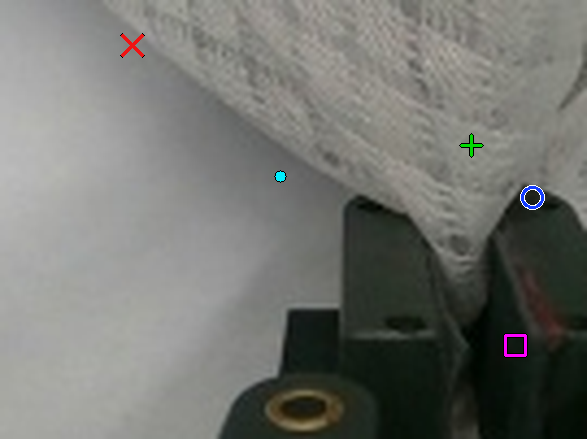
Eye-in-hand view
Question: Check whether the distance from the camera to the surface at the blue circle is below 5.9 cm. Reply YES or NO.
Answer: NO.

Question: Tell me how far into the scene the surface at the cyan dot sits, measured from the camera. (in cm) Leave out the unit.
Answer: 12.1

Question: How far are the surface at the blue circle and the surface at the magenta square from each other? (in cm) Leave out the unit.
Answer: 2.2

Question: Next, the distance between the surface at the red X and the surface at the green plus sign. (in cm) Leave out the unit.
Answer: 6.0

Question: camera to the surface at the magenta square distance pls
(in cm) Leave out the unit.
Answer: 7.7

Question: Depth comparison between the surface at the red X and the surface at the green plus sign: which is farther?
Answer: surface at the red X

